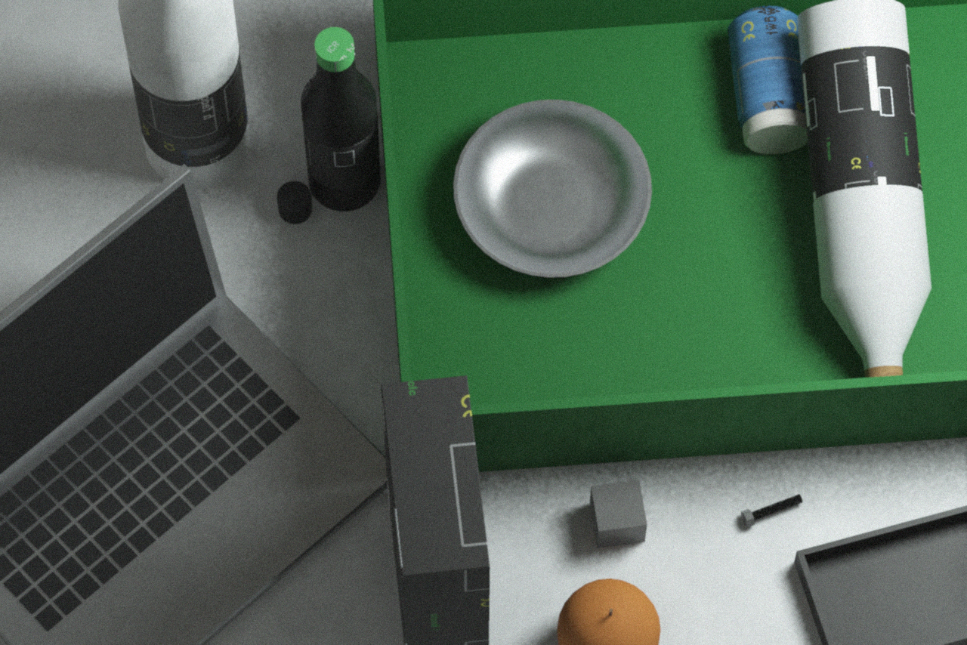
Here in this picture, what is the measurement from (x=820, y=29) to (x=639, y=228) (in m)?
0.217

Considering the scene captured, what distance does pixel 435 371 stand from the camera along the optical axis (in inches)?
108.26

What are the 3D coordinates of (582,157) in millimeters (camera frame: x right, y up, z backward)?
(82, 136, -2822)

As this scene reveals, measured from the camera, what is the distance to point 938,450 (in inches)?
107.34

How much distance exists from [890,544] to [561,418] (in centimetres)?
28.6

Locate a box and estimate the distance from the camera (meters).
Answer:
[436, 512], 2.469 meters

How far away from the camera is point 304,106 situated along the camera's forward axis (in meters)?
2.688

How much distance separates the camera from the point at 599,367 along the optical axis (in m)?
2.752

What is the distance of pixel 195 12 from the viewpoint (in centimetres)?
259.1

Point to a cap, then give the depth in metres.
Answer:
[295,202], 2.788 metres

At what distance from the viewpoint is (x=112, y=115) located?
2847 mm

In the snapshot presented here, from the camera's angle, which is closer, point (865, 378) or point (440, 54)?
point (865, 378)

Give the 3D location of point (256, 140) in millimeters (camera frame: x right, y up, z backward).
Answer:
(-189, 152, -2838)

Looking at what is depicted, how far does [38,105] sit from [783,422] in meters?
0.684

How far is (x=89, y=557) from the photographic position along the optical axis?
2673 mm

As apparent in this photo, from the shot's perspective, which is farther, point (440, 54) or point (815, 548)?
point (440, 54)

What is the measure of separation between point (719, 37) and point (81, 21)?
53.9 centimetres

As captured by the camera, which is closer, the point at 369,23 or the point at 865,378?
the point at 865,378

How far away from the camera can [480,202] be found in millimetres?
2798
